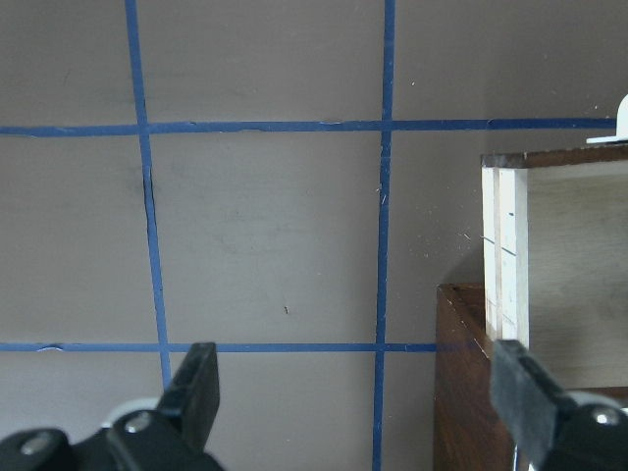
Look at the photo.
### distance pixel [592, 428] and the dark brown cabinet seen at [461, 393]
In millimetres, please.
336 millimetres

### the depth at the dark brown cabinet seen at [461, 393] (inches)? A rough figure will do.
16 inches

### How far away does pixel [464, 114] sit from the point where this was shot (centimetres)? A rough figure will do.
44 centimetres

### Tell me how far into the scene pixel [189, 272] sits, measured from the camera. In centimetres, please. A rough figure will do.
48 centimetres

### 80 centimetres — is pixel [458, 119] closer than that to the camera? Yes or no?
yes

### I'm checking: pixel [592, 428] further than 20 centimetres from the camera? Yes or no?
no

